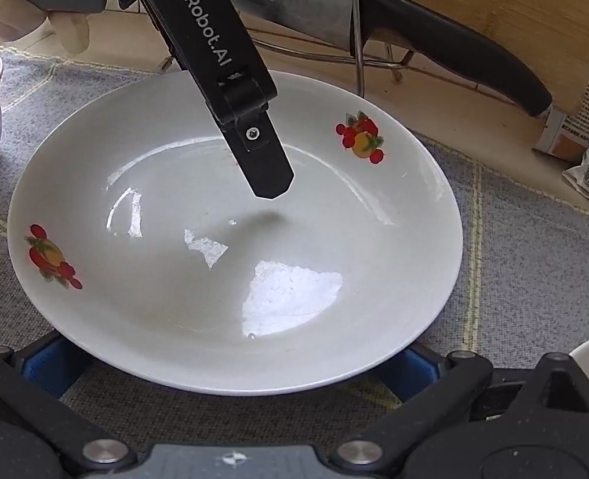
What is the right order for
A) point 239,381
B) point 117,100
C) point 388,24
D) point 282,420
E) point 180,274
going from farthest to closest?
point 388,24
point 117,100
point 180,274
point 282,420
point 239,381

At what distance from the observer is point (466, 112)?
0.300 m

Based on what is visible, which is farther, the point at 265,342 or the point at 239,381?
the point at 265,342

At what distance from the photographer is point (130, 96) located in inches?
7.83

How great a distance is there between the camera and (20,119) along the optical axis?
0.226 metres

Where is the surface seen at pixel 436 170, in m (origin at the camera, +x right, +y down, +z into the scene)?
(0.064, -0.030, 0.183)

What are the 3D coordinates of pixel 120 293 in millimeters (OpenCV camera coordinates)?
(-65, 21, 151)

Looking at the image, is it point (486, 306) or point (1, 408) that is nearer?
point (1, 408)

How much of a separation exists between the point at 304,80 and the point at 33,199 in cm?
15.1

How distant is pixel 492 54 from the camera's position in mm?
205

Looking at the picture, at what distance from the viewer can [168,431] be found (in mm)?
125

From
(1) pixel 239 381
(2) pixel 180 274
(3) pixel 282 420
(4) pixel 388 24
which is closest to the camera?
(1) pixel 239 381

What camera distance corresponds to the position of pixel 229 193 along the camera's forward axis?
19.7 cm

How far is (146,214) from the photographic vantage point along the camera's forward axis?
0.596ft

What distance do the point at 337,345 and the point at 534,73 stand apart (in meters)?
0.211

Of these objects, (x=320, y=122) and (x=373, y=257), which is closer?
(x=373, y=257)

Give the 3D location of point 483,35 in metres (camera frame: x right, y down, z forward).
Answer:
(0.111, -0.113, 0.208)

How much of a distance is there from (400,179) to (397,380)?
0.351 feet

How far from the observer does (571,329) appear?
173 mm

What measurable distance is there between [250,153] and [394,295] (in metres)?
0.071

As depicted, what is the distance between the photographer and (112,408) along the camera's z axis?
12.6cm

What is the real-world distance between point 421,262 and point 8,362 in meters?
0.137

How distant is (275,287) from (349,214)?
5.3 centimetres
